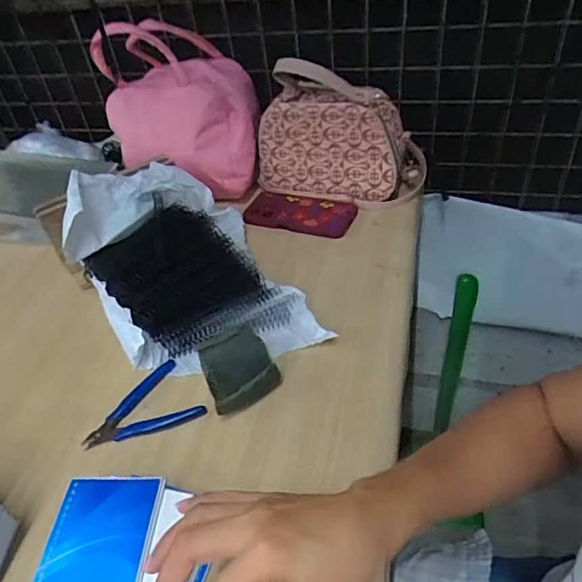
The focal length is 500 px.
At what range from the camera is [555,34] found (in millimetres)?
736

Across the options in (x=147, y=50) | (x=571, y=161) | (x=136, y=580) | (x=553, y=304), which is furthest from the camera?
(x=553, y=304)

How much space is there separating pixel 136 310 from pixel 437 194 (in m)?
0.607

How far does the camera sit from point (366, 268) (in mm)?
672

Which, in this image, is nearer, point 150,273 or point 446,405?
point 150,273

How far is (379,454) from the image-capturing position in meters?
0.467

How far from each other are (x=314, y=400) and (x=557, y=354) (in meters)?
0.802

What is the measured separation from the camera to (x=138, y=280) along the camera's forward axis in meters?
0.618

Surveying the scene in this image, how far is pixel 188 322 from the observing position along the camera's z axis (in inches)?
23.79

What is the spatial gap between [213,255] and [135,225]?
0.122 metres

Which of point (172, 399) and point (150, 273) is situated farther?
point (150, 273)

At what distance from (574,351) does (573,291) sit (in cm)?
21.1

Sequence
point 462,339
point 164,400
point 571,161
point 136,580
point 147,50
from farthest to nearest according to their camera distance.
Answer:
point 462,339, point 571,161, point 147,50, point 164,400, point 136,580

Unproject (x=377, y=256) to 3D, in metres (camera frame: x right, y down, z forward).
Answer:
(0.119, -0.048, 0.688)

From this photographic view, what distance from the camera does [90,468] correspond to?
1.576 feet

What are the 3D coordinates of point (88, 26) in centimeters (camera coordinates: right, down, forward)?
(-34.6, -45.1, 84.6)

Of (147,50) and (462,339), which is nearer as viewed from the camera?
(147,50)

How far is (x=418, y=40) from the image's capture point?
78.9 centimetres

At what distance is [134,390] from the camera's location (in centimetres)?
54.4

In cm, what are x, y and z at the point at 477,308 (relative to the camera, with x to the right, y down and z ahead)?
(37.2, 3.4, 98.8)

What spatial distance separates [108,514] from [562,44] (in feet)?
2.808

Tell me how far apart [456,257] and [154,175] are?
57.4 centimetres

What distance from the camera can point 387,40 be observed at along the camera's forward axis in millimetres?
784
